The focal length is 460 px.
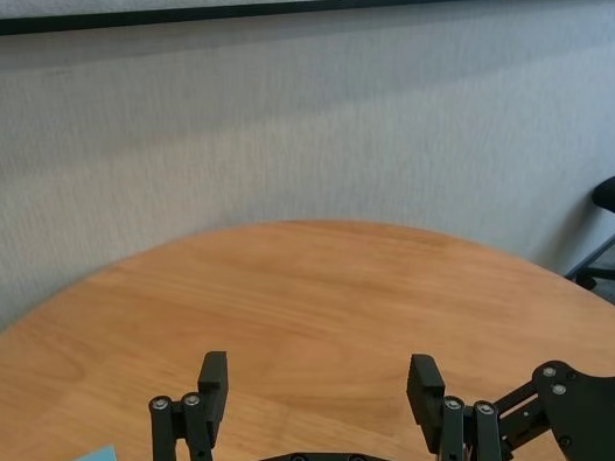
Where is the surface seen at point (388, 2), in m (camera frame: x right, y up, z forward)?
(0.104, 0.294, 0.607)

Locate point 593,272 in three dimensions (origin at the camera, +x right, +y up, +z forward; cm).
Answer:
(105.7, -15.6, 171.6)

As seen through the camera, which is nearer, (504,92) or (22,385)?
(22,385)

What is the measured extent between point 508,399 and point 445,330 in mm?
178

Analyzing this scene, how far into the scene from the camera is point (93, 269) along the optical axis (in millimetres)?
493

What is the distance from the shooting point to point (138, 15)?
1.342 ft

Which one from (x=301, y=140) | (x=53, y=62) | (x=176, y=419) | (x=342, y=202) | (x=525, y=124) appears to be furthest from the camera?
(x=525, y=124)

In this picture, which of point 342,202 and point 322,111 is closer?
point 322,111

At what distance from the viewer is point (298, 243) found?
0.539 meters

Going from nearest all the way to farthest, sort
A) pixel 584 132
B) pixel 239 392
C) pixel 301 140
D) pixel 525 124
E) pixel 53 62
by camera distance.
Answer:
pixel 239 392, pixel 53 62, pixel 301 140, pixel 525 124, pixel 584 132

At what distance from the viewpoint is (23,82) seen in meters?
0.391

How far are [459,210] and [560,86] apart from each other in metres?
0.417

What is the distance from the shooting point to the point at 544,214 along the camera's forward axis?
1357 mm

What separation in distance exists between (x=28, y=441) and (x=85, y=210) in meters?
0.239

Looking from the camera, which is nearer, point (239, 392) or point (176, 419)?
point (176, 419)

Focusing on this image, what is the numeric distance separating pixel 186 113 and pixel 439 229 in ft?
2.095

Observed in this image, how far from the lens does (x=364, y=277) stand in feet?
1.559

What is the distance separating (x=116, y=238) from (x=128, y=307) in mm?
102

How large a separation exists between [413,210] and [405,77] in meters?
0.257

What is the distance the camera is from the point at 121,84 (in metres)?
0.448

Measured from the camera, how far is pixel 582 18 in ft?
3.473

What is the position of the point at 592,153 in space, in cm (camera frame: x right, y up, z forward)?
(87.3, 23.5, 143.9)

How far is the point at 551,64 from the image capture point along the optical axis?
1.041 metres
